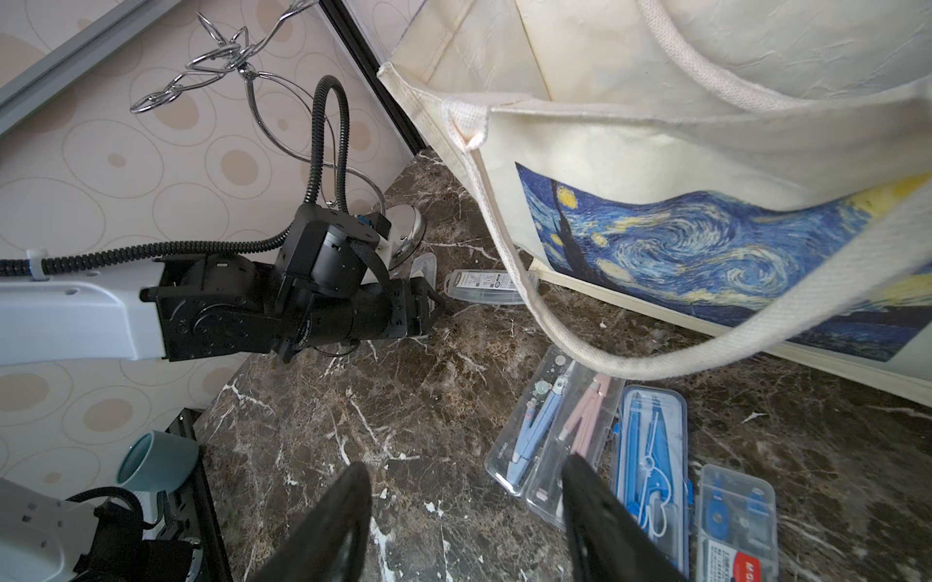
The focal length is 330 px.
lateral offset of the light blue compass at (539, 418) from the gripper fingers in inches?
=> 2.8 right
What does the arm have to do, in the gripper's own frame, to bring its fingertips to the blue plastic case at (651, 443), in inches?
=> 5.9 right, then 5.3 down, then 4.9 forward
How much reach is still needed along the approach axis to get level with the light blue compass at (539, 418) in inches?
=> 6.7
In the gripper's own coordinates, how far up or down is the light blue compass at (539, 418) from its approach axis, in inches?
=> 6.3 down
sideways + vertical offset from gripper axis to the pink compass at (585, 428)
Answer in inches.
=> 4.2 right, then 5.8 down
